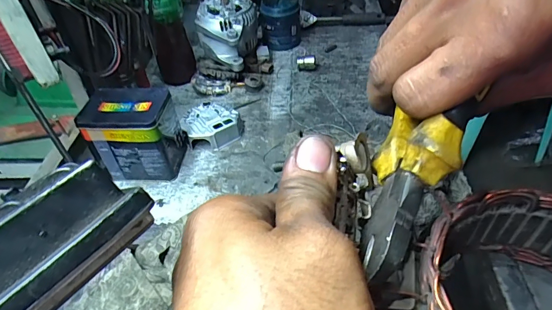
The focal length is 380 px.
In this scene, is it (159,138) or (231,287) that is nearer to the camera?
(231,287)

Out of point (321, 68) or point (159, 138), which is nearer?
point (159, 138)

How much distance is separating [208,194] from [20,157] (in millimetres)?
521

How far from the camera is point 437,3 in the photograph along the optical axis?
0.156 meters

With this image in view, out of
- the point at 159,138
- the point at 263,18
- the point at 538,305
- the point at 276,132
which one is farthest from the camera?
the point at 263,18

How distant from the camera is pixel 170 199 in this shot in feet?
1.982

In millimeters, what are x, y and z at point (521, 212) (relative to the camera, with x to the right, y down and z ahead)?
(129, 31, 200)

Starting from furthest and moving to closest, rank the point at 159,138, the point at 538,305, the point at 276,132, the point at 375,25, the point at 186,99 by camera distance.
1. the point at 375,25
2. the point at 186,99
3. the point at 276,132
4. the point at 159,138
5. the point at 538,305

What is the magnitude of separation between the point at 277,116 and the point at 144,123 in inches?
10.69

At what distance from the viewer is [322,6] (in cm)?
106.5

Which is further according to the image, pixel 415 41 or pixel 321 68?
pixel 321 68

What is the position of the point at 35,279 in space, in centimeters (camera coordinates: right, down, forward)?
(-6.2, 3.2, 9.8)

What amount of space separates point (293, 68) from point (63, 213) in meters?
0.806

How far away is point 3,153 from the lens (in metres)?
0.848

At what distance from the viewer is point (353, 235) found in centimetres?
17.6

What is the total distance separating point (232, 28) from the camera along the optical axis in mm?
768

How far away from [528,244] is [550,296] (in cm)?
3.1

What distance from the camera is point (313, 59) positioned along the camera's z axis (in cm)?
84.9

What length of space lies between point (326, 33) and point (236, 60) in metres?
0.313

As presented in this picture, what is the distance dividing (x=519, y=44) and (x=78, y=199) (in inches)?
6.22

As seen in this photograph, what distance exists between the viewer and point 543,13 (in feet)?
0.438

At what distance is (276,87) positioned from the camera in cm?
81.5

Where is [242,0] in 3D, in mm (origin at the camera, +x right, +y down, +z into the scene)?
(-71, -333, 817)
